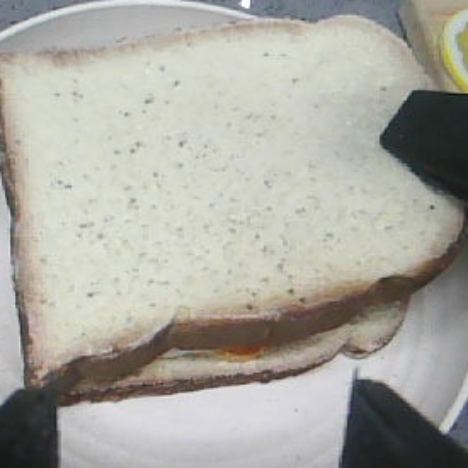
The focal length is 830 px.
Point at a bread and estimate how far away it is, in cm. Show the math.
Position in the image: (208, 196)
Opposite edges: (13, 230), (412, 174)
Span in pixels = sqrt((412 - 13)**2 + (230 - 174)**2) = 403 px
Actual span ~ 11.9 cm
Distance = focal length * actual span / span in pixels = 830 * 11.9 / 403 = 24.5 cm
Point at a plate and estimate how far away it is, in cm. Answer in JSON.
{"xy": [239, 460], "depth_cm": 25.5}
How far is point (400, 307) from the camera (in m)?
0.280
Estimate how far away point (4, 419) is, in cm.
10.2
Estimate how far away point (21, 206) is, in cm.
24.0
